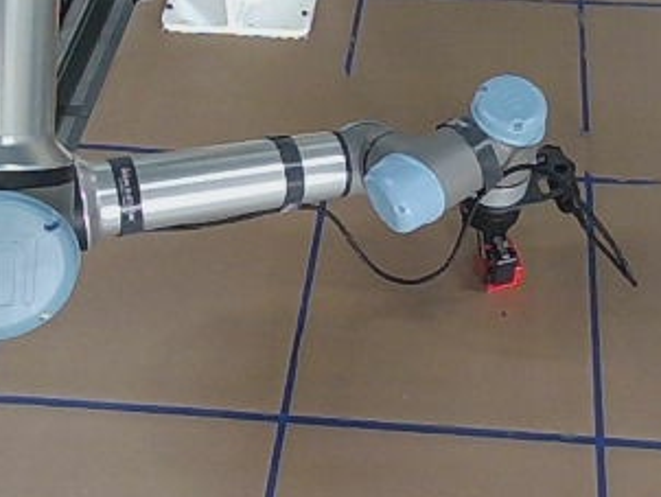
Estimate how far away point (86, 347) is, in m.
1.083
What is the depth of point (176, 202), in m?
0.786
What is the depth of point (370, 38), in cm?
140.9
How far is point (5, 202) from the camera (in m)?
0.562
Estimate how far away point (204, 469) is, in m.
0.985
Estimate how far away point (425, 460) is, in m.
0.993
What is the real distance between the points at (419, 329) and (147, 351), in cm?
36.3
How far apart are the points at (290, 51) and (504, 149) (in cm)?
69.4
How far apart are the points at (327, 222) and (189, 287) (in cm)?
21.4
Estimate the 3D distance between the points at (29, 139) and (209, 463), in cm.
54.4
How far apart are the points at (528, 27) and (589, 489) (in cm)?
79.0
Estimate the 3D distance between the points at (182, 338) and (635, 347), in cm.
60.8
